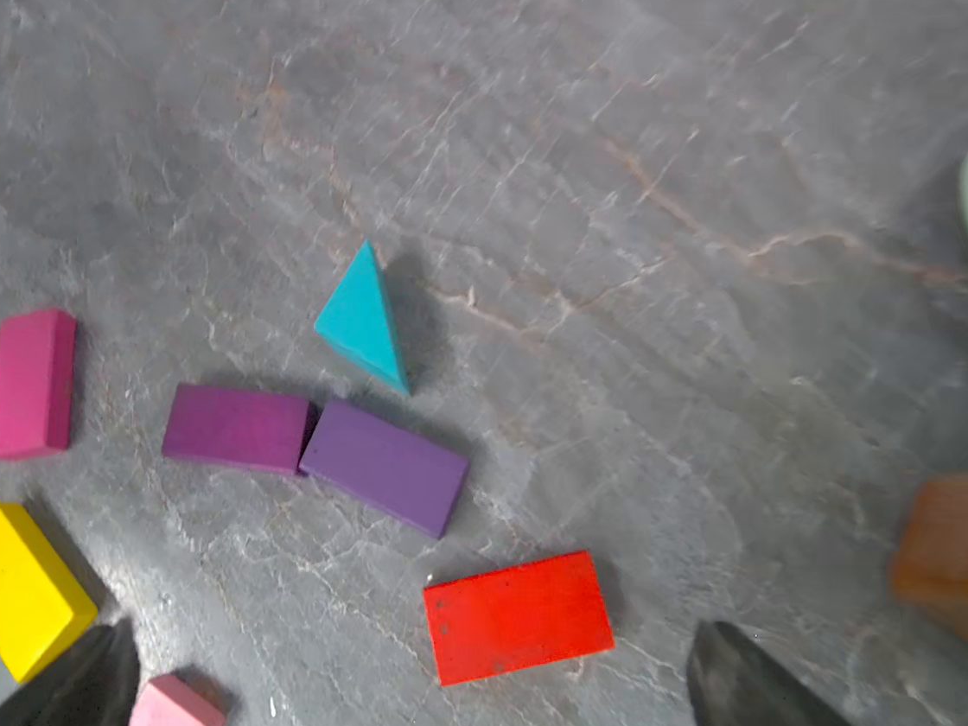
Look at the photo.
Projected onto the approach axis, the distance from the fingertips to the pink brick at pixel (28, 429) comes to 0.14 meters.
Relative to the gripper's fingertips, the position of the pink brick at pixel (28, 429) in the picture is higher.
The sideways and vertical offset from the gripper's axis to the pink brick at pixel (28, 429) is 0.17 meters to the left and 0.06 meters down.
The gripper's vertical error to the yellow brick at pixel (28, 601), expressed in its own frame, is 0.10 meters down.
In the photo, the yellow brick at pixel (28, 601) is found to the left of the gripper.
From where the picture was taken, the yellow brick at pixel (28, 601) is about 0.22 meters away.
